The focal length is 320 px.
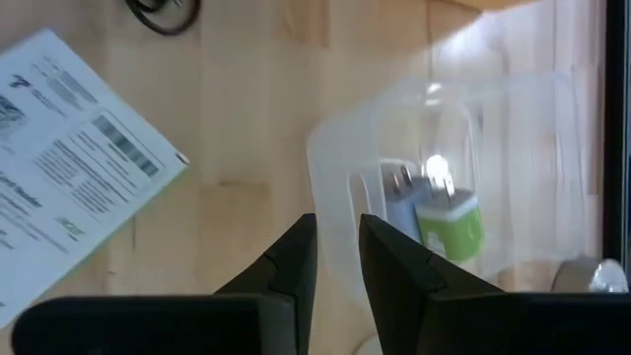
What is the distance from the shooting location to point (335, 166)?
23.0 cm

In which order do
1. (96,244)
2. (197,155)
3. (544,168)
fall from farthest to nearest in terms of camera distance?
(544,168)
(197,155)
(96,244)

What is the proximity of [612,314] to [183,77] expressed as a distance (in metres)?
0.199

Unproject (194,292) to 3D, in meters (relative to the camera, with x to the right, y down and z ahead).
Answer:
(-0.070, 0.067, 0.185)

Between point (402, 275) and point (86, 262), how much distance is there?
0.164 m

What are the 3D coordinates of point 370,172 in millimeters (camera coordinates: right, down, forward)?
(42, -4, 244)

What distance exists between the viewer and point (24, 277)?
0.140m

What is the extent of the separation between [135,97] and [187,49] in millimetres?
41

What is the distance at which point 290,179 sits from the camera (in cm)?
21.4

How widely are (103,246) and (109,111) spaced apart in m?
0.069

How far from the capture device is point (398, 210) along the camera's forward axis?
222mm

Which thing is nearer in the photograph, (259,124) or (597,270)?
(259,124)

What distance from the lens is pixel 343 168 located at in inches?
9.19

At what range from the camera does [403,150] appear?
0.853 feet

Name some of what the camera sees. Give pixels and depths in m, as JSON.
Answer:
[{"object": "green-and-white block", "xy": [445, 222], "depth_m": 0.198}]

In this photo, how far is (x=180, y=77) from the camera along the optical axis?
18.4 centimetres

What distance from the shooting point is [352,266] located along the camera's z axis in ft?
0.774

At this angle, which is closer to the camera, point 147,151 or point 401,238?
point 401,238
